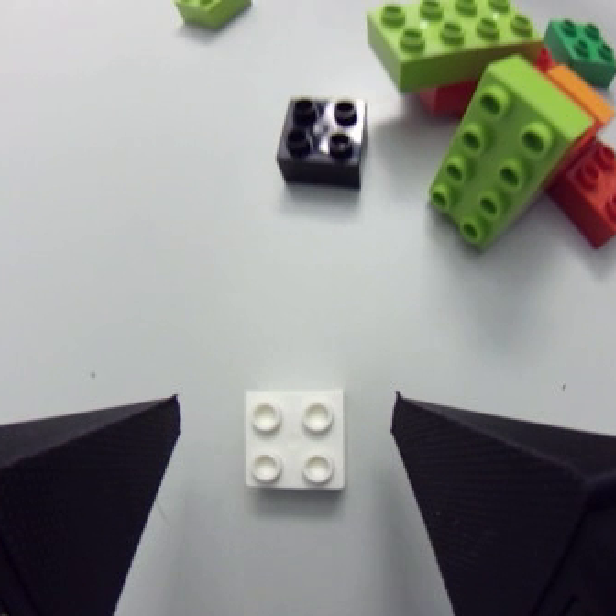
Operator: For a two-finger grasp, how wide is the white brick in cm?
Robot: About 3.1 cm.
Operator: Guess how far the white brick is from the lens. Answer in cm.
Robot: About 12.2 cm.
